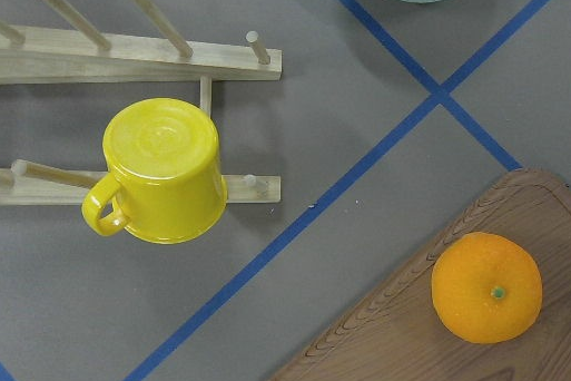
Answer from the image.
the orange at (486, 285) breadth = 7.1 cm
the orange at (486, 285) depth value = 32.9 cm
